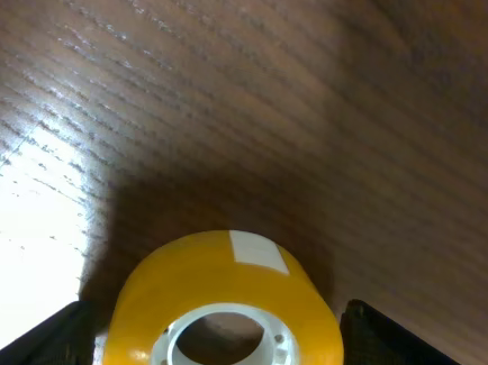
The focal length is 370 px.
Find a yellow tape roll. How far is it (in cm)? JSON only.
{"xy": [219, 271], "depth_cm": 7.7}
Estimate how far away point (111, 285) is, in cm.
9.6
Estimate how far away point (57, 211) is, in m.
0.089
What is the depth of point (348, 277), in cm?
10.2
